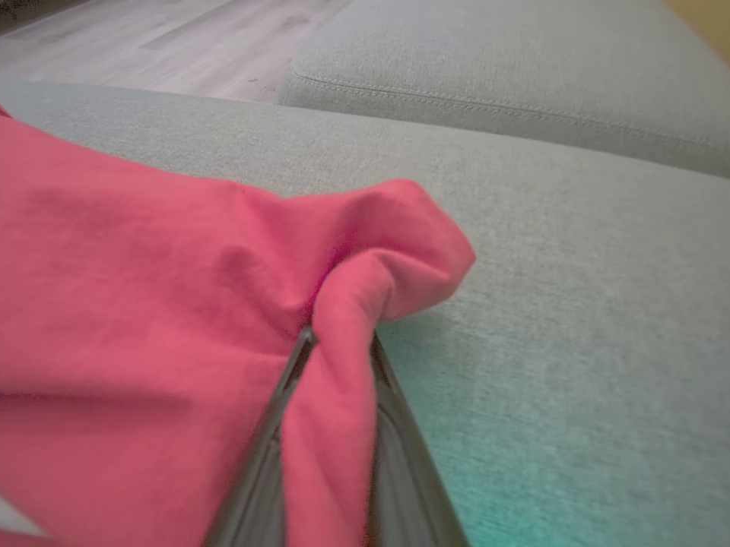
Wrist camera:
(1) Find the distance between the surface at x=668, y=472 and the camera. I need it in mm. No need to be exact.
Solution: 105mm
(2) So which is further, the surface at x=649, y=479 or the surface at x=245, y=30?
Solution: the surface at x=245, y=30
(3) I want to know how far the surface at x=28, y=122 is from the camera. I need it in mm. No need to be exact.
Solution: 233mm
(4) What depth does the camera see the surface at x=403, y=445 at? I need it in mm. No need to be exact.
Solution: 65mm
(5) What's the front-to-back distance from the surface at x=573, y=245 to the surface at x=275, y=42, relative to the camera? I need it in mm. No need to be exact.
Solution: 1317mm
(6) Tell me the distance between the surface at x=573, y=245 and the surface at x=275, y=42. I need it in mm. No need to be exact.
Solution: 1647mm
